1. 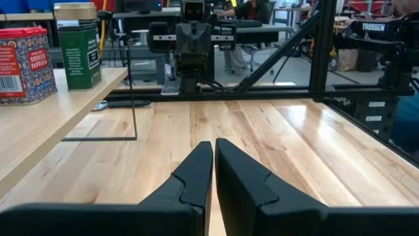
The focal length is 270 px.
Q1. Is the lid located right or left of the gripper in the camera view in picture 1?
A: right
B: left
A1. B

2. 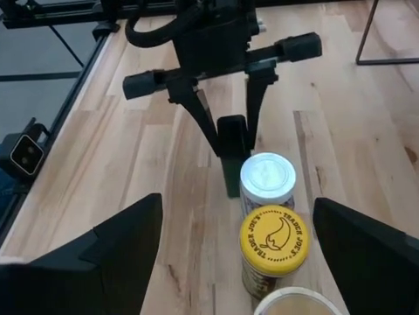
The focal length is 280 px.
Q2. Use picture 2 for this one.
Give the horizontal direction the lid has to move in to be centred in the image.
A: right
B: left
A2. B

